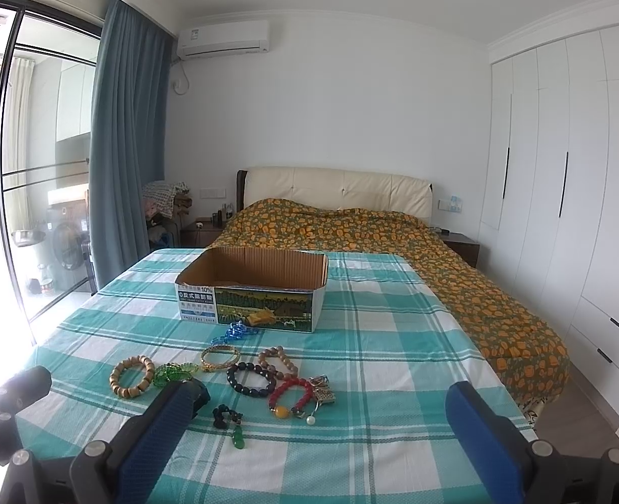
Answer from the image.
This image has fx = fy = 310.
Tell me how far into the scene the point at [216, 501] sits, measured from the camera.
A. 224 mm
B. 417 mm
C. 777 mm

A

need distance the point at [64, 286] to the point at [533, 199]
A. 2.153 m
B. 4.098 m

B

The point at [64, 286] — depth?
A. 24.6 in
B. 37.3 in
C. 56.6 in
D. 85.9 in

D

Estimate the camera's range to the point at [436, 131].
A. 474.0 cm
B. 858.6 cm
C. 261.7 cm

C

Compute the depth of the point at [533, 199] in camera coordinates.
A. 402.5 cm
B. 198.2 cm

B

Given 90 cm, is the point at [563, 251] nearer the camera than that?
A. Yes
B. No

B

